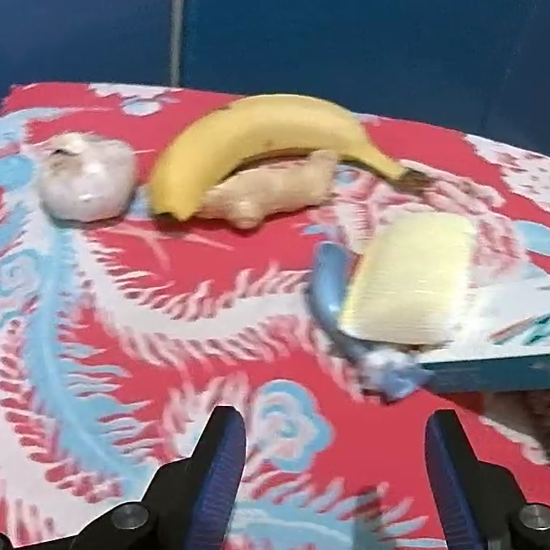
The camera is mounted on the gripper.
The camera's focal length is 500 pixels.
Pushing the ginger root in a straight line until it touches the garlic bulb: which way does the ginger root travel in the camera's view, left or right?
left
Sweeping your eyes across the image from right to left, which do you reach first, the ginger root or the garlic bulb?
the ginger root
If the picture stays fixed, which way must the frame move to put the pale yellow sponge in the centre, left or right?
right
Horizontally in the camera view, the space between the pale yellow sponge and the banana lies on which side of the banana, left or right?
right
